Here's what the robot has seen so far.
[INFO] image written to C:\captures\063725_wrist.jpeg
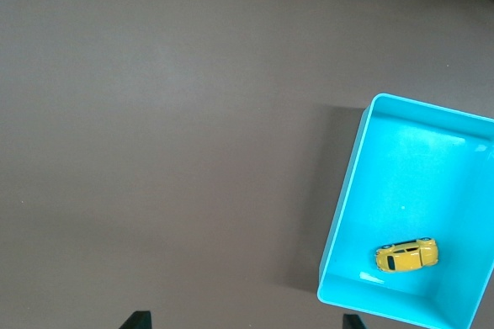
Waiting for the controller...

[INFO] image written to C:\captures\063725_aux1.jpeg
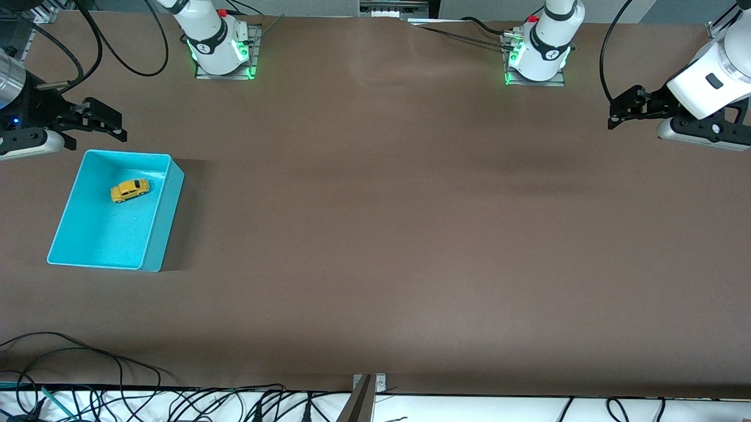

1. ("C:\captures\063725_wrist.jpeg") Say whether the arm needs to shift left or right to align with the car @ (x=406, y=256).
right
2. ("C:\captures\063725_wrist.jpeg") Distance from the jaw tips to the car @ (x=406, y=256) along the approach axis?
about 371 mm
